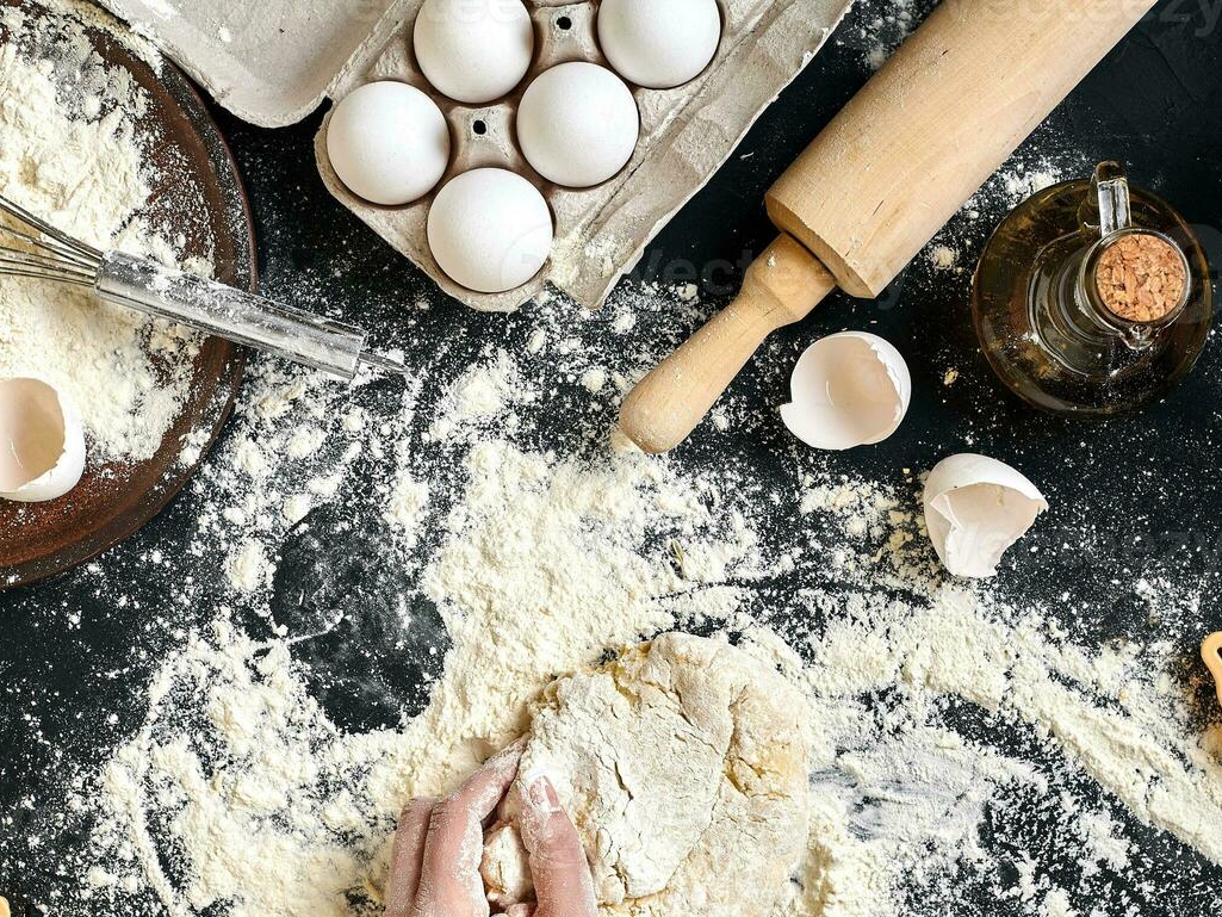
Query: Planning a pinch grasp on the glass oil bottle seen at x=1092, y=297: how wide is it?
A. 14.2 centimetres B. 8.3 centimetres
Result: B
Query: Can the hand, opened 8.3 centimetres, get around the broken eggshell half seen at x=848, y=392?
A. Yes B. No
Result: A
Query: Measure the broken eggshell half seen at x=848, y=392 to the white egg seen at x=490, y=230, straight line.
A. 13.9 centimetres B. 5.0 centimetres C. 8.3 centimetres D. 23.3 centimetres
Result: A
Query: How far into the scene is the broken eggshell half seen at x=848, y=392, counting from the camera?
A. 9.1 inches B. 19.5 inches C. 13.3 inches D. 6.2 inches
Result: B
